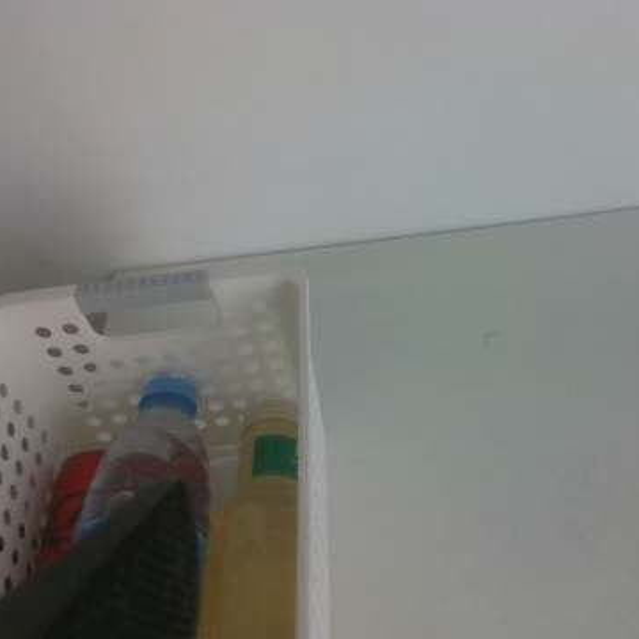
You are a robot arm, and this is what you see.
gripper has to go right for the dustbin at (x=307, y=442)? nope
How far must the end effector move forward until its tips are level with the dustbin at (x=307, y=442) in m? roughly 0.224 meters
